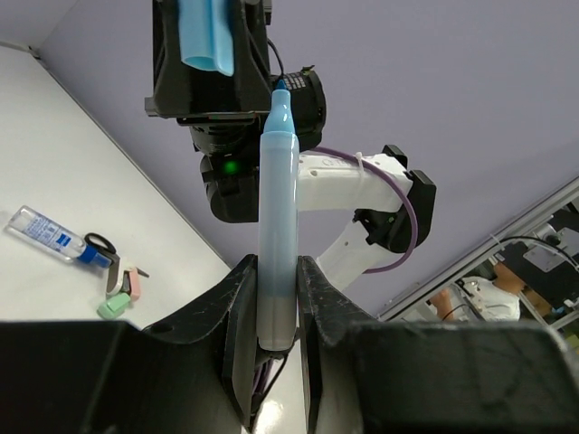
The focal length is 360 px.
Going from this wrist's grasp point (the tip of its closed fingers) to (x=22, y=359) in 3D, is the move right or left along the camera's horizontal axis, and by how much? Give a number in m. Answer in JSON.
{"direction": "left", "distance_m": 0.019}

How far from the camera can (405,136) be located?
0.781 meters

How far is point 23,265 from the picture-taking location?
0.422 m

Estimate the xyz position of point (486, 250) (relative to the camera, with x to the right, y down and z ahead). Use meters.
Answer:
(0.448, 0.065, 0.812)

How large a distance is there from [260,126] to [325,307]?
260 mm

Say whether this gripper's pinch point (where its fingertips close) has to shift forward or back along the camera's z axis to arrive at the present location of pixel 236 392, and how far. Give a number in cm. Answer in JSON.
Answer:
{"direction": "back", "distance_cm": 8.8}

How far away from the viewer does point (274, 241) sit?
0.417ft

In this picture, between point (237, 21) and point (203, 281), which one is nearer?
point (237, 21)

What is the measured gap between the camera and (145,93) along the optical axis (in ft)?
2.688

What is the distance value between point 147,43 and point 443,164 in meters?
0.718

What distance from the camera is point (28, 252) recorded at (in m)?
0.439

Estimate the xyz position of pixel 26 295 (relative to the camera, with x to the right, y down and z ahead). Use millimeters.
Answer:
(-305, 84, 402)

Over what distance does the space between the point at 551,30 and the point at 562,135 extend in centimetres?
21.0

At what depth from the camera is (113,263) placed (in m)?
0.525

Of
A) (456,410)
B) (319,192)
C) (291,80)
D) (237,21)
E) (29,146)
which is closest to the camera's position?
(456,410)

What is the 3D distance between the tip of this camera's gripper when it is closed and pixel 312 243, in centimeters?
72.4

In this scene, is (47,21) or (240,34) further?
(47,21)

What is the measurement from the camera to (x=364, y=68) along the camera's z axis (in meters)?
0.753

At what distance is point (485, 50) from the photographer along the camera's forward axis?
717 mm

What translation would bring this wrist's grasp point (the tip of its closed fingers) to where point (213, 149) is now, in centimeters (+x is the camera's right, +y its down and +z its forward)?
(-6.4, -8.1, 16.9)

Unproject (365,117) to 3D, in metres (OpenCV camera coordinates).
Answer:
(0.161, -0.231, 0.779)

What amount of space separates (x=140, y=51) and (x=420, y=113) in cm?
64.0

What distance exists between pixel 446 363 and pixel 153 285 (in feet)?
2.013

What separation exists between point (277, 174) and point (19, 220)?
45.4 centimetres

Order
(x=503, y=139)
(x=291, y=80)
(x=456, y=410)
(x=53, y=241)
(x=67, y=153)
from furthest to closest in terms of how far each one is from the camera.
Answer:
(x=503, y=139), (x=67, y=153), (x=53, y=241), (x=291, y=80), (x=456, y=410)

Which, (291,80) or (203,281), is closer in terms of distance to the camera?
(291,80)

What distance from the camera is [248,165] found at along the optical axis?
336 millimetres
